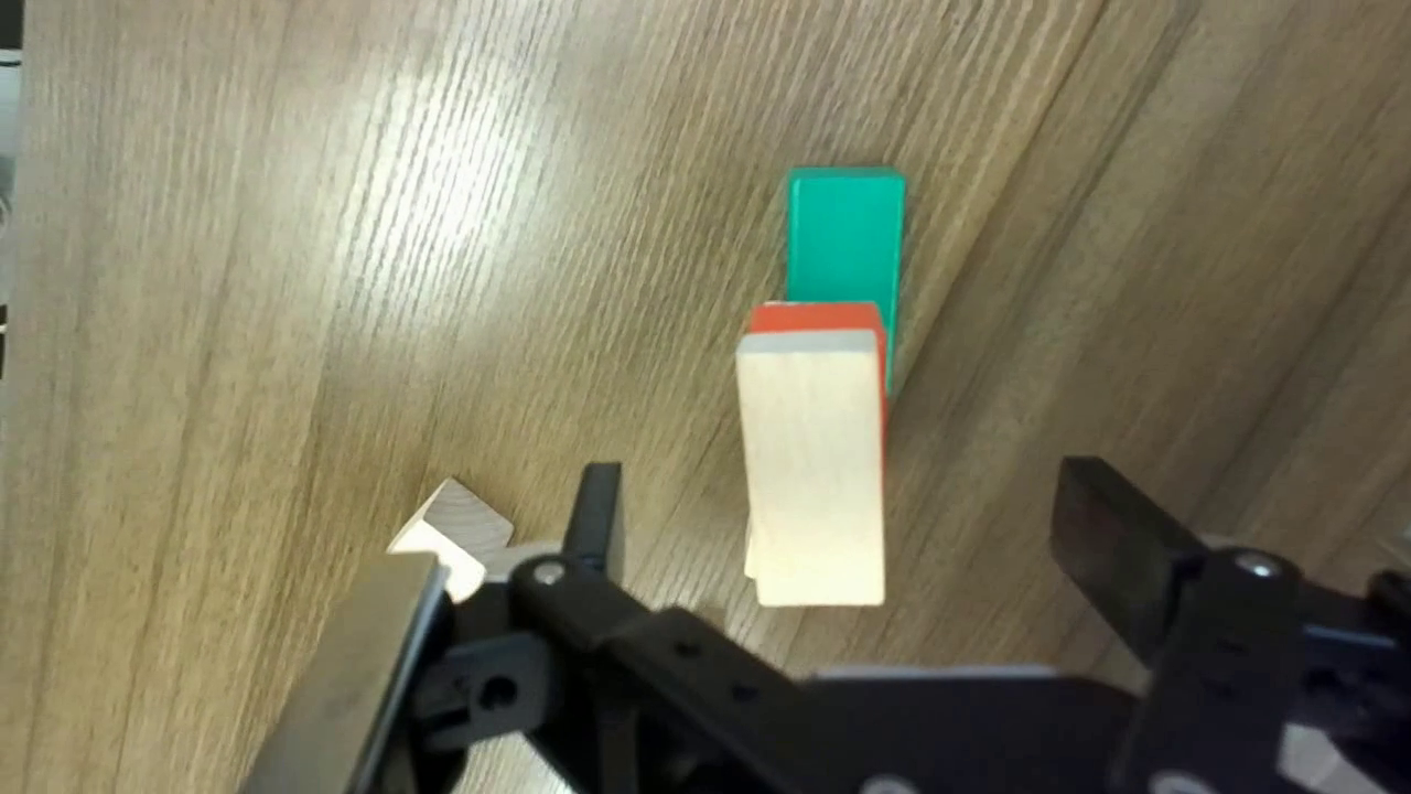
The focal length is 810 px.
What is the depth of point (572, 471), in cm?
27.4
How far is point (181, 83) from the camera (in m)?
0.237
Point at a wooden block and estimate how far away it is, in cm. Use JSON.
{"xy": [806, 371], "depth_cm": 17.7}
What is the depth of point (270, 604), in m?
0.304
